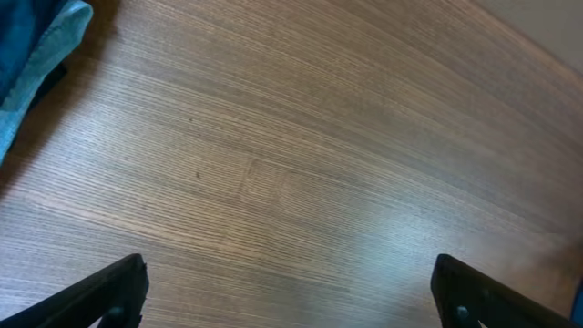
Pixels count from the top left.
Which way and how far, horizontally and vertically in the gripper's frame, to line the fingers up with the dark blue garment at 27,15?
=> 16.9 cm to the left; 7.6 cm up
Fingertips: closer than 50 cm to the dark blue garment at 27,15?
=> Yes
